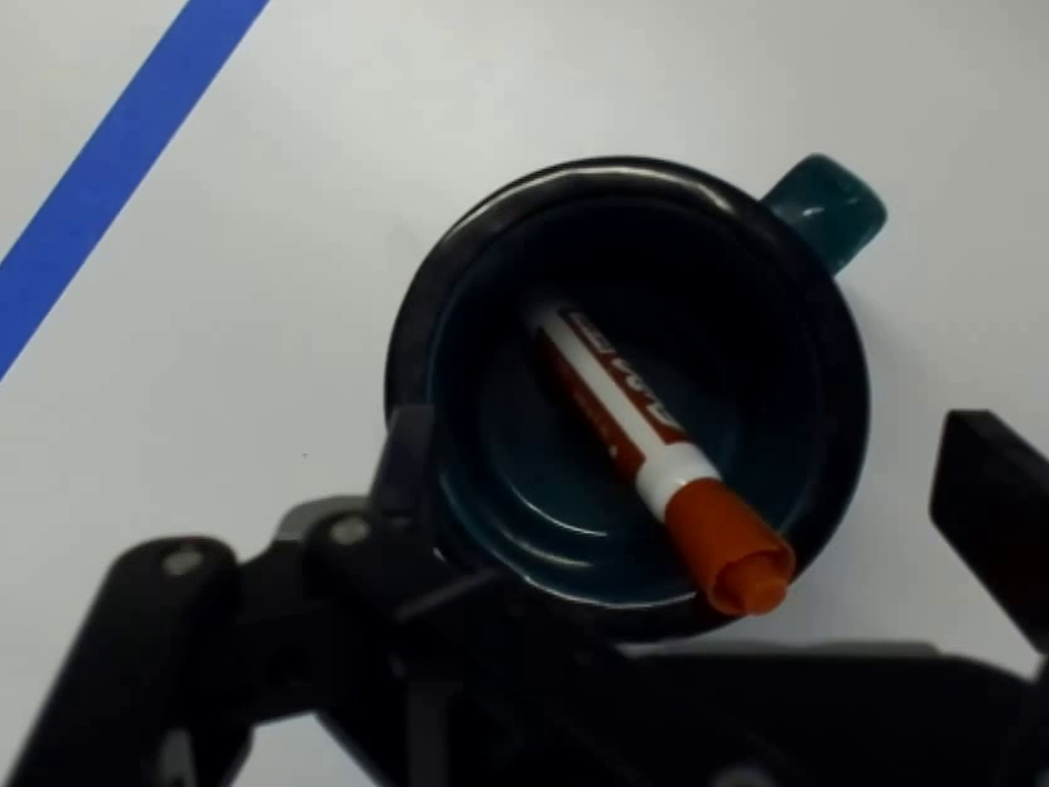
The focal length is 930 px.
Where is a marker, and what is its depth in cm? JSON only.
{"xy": [736, 555], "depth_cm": 17.5}
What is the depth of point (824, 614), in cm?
27.3
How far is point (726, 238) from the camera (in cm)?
20.4
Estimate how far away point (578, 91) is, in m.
0.298
